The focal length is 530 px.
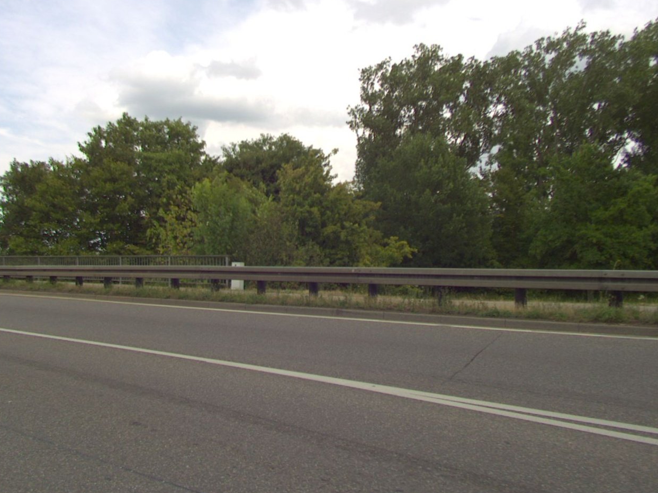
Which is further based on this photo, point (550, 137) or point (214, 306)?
point (550, 137)

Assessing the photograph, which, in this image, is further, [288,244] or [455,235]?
[455,235]

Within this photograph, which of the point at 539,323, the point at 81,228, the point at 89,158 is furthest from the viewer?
the point at 89,158

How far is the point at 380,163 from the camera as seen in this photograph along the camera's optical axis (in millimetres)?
41700

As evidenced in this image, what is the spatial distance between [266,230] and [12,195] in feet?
48.7

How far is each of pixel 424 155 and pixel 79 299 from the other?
3324 centimetres

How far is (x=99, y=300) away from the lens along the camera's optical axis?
442 inches

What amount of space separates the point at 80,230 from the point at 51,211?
1.60m

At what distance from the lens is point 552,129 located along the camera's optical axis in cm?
7411

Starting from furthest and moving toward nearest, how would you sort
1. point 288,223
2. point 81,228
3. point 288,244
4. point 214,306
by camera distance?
1. point 81,228
2. point 288,223
3. point 288,244
4. point 214,306

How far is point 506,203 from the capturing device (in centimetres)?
4840

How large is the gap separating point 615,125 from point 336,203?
5121 cm

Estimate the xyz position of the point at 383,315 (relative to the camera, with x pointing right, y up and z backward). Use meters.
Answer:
(0.90, -1.12, -9.09)

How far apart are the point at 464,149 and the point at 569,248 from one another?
54.2 ft

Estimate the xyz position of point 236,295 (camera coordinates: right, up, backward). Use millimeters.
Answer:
(-1943, -995, -10939)

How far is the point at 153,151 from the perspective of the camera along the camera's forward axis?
84.5 ft

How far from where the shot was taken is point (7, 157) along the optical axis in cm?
2449

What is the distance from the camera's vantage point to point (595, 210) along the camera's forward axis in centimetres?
4259

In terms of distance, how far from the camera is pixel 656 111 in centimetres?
6590

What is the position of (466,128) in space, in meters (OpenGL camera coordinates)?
(12.83, 10.89, -51.54)

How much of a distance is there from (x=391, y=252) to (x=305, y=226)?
395 cm

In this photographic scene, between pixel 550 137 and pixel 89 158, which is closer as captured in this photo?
pixel 89 158

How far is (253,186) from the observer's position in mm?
26347
